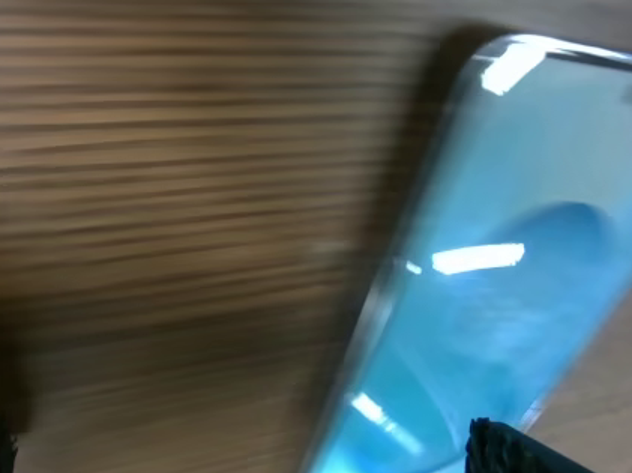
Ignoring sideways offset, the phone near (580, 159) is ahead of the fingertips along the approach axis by 0.021m.
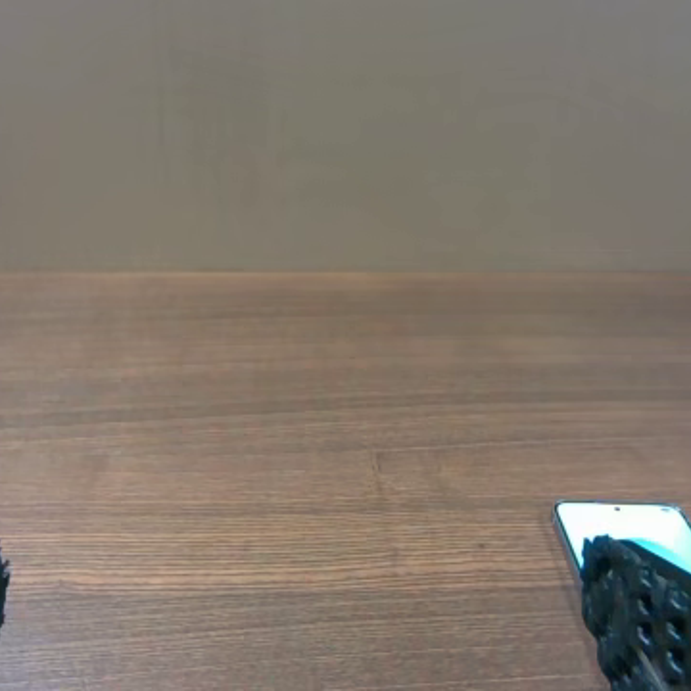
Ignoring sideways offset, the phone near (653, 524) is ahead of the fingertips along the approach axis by 0.184m.
